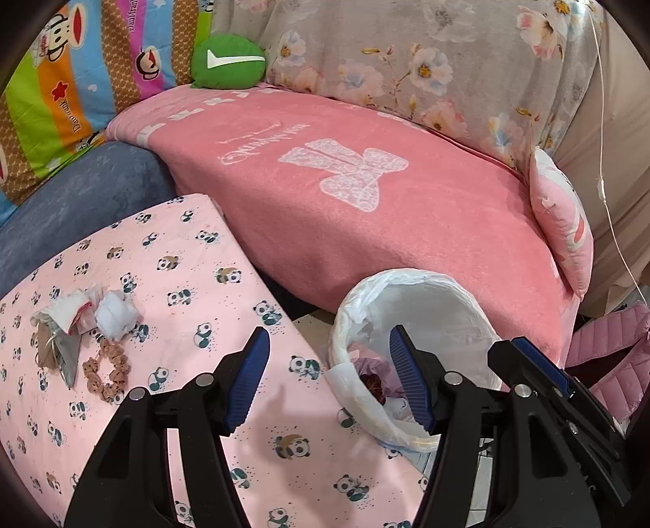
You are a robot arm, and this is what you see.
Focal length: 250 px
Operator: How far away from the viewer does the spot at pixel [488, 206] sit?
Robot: Close to 49.3 centimeters.
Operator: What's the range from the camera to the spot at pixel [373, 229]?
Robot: The spot at pixel [373, 229] sits about 37.0 centimeters away.
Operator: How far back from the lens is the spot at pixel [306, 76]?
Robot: Roughly 81.9 centimeters from the viewpoint.
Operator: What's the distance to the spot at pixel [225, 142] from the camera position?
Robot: I'd estimate 45.9 centimeters.
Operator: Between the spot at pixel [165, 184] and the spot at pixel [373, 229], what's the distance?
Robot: It comes to 61.0 centimeters.
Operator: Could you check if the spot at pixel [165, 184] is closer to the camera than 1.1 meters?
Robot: Yes.
